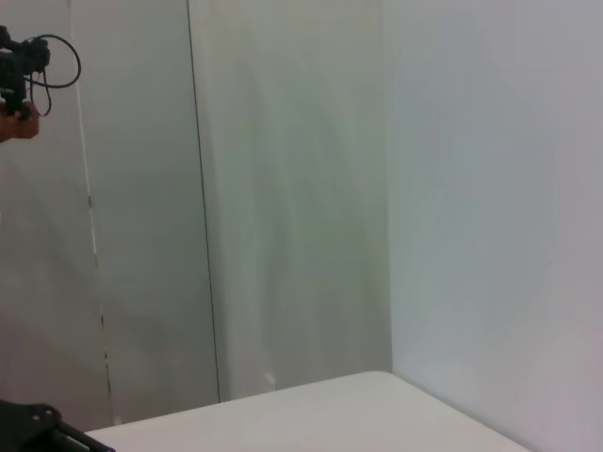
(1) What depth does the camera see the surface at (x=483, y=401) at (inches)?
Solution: 24.3
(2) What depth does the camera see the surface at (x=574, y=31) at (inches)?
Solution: 18.9
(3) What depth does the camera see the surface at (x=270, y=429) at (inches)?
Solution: 24.9
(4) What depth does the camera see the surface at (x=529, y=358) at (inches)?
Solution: 21.6
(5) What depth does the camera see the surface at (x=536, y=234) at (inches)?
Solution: 20.8
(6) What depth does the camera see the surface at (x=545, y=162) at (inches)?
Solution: 20.2
